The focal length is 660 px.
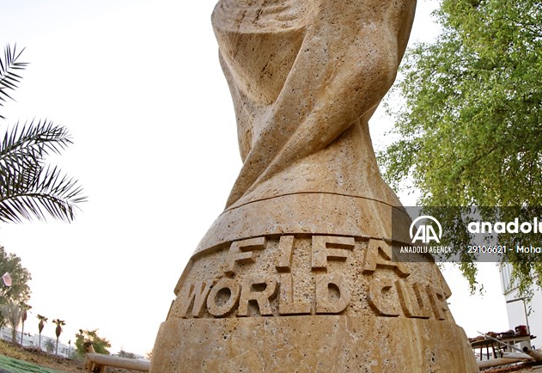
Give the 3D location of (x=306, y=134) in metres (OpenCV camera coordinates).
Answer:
(0.23, -0.34, 4.33)

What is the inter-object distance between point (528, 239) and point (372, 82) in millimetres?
6610

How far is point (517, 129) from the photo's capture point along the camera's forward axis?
9.37 metres

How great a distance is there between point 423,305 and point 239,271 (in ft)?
3.64

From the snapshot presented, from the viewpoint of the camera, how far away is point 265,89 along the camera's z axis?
16.0 feet

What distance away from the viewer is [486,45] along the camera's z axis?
10293 mm

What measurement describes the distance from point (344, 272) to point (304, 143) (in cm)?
95

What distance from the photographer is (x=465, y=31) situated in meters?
10.9

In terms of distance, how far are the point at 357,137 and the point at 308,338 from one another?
1.59 meters

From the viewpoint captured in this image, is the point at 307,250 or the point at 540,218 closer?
the point at 307,250

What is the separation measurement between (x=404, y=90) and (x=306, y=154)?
337 inches

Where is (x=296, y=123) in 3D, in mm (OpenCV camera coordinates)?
(173, -421, 4400)

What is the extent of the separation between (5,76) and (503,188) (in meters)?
7.01

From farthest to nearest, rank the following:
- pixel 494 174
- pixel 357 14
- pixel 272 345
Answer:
pixel 494 174
pixel 357 14
pixel 272 345

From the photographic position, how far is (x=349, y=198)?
4.13 m

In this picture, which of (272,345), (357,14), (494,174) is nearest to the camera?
(272,345)

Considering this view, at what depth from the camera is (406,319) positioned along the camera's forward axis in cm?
376

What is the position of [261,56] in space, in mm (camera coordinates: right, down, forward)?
(-68, -953, 4824)

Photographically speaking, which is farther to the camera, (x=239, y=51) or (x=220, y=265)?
(x=239, y=51)

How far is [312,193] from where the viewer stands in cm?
407

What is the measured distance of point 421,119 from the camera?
11654 mm

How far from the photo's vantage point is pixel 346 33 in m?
4.42
